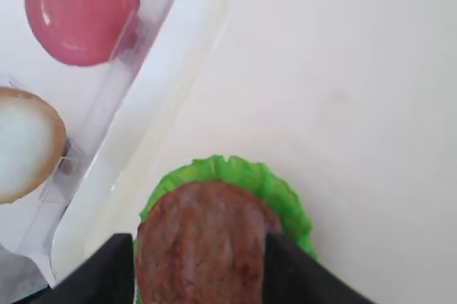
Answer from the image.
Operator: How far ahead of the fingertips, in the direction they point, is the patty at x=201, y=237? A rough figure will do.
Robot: Approximately 4 inches.
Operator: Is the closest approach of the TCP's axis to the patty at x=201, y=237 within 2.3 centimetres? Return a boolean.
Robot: False
